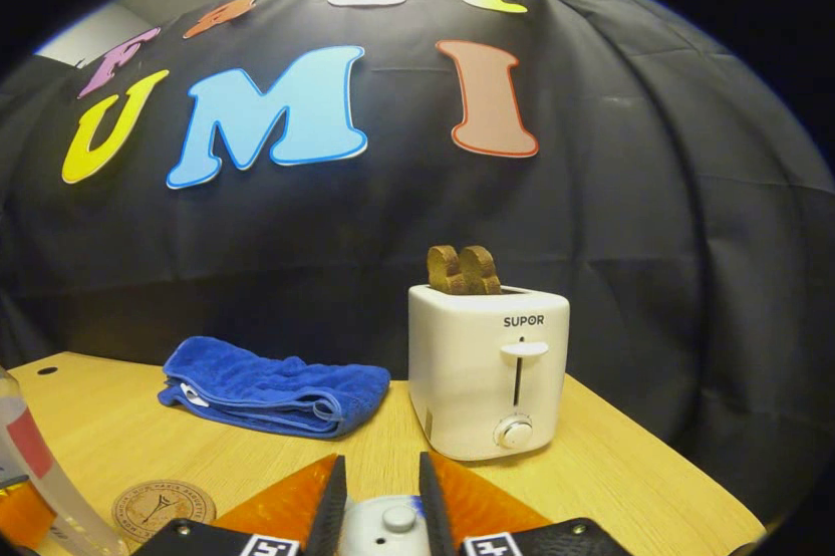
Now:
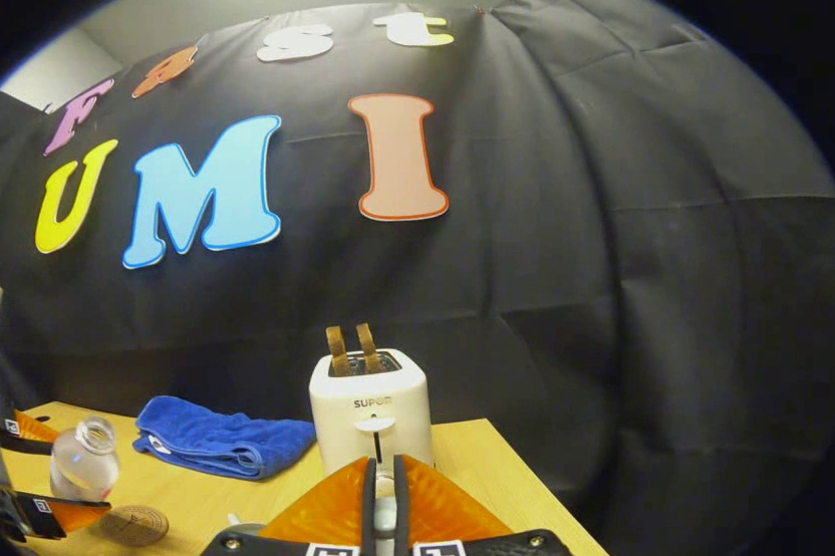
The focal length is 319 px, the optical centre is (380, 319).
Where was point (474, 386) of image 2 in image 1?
hidden
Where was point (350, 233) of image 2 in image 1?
[438, 163]
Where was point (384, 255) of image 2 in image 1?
[472, 189]
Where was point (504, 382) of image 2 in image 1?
[589, 337]
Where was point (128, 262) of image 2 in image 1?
[174, 182]
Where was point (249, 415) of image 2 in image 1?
[305, 360]
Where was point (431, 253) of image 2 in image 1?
[519, 194]
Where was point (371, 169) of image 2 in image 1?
[463, 103]
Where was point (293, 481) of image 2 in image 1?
[374, 438]
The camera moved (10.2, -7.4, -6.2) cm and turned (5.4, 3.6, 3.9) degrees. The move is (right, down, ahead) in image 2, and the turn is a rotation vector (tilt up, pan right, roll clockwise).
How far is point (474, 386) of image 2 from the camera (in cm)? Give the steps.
In image 1: hidden, so can't triangulate
Depth by eye ≈ 54.4 cm
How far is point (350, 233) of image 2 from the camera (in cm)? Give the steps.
In image 1: (438, 163)
Lens distortion: too large to triangulate
Depth by eye ≈ 52.2 cm
